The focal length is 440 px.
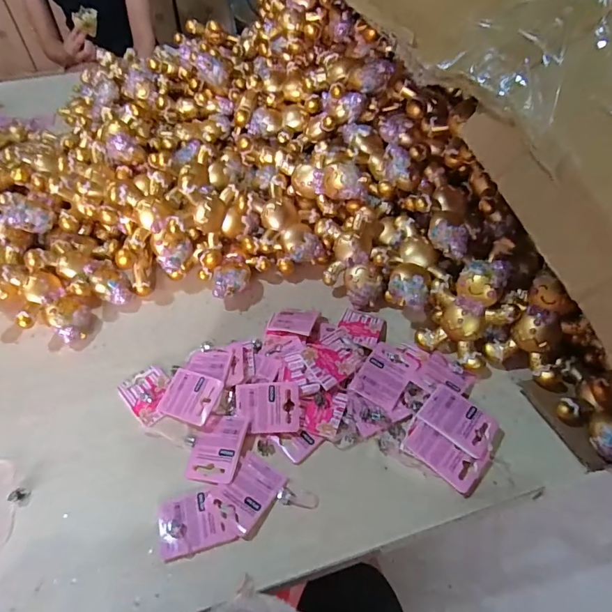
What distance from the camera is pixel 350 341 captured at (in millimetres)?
458

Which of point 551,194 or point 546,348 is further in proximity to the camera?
point 546,348

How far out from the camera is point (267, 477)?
14.96 inches

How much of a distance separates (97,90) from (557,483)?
142.1cm

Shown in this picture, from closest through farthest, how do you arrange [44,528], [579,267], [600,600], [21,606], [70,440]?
[579,267] → [21,606] → [44,528] → [70,440] → [600,600]

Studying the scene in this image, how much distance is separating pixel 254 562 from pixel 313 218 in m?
0.38

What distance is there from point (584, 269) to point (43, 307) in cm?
51.4

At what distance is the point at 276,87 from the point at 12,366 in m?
0.52

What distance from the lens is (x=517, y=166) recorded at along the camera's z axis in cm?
29.6

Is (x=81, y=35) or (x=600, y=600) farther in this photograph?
(x=81, y=35)

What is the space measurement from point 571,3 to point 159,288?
1.590 ft

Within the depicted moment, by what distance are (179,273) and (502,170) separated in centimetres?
39.0

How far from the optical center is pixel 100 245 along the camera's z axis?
573 millimetres

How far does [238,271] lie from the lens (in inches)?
20.48

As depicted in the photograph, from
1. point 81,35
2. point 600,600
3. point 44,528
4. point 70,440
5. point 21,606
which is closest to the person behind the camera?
point 21,606

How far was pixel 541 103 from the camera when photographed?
275mm

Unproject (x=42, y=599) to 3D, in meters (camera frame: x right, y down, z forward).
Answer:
(-0.203, 0.226, 0.335)

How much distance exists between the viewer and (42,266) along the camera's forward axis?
0.51 m

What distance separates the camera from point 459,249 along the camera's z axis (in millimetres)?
480

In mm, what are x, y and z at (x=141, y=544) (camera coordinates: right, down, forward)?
(-134, 194, 354)

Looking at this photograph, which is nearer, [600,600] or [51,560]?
[51,560]

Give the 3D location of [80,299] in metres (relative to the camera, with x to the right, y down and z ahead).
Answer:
(-0.265, -0.008, 0.513)

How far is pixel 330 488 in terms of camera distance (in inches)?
15.05
